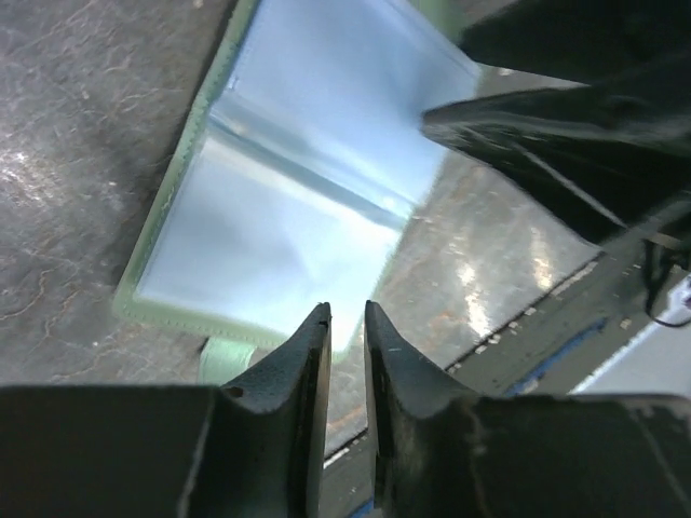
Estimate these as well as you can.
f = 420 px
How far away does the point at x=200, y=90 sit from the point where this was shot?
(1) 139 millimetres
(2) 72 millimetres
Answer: 1
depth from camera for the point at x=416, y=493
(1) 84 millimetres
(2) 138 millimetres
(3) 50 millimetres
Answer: 3
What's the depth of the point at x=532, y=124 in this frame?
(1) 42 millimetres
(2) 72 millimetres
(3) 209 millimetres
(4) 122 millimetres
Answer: 4
